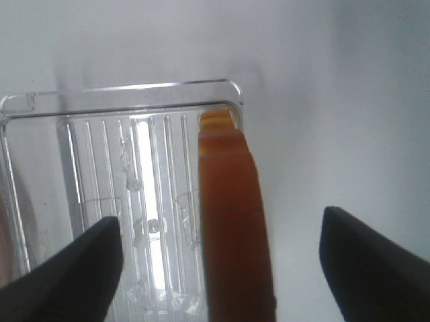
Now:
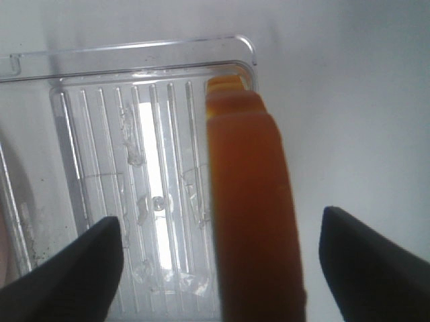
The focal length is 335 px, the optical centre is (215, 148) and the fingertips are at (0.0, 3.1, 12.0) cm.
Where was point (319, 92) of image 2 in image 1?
[300, 126]
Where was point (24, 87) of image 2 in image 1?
[35, 120]
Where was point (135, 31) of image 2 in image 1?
[137, 74]
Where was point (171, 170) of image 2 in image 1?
[166, 194]
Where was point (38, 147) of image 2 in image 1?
[44, 173]
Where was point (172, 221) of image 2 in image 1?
[166, 243]
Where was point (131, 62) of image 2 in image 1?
[132, 100]
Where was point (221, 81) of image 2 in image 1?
[212, 115]
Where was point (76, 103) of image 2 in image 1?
[80, 134]
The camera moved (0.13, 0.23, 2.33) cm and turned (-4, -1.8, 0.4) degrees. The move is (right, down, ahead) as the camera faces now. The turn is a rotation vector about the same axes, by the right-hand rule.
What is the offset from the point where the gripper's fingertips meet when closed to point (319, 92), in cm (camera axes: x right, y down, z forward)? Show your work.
In image 1: (300, 126)
Lens distortion: small
Without the rotation = (300, 126) rotated by (4, 1.8, -0.4) degrees = (312, 101)
Disparity in y = 101 - 92 = 9 px, too small to triangulate
Depth by eye: about 18.9 cm
Right of the camera = (x - centre x) * depth / focal length = (319 - 215) * 18.9 / 335 = 5.9 cm
Down from the camera = (y - centre y) * depth / focal length = (92 - 148) * 18.9 / 335 = -3.2 cm
Offset = (right, down, depth) - fingertips = (5.9, -3.2, 18.9) - (0.0, 3.1, 12.0) = (5.9, -6.3, 6.9) cm
If I closed now, would that point be between the fingertips? no
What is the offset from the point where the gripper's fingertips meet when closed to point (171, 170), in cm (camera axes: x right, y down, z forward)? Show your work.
In image 1: (166, 194)
Lens distortion: small
Without the rotation = (166, 194) rotated by (4, 1.8, -0.4) degrees = (177, 171)
Disparity in x = 177 - 171 = 6 px, too small to triangulate
Depth by eye: about 21.0 cm
Right of the camera = (x - centre x) * depth / focal length = (171 - 215) * 21.0 / 335 = -2.8 cm
Down from the camera = (y - centre y) * depth / focal length = (170 - 148) * 21.0 / 335 = 1.4 cm
Offset = (right, down, depth) - fingertips = (-2.8, 1.4, 21.0) - (0.0, 3.1, 12.0) = (-2.8, -1.7, 9.0) cm
If I closed now, would that point be between the fingertips? no
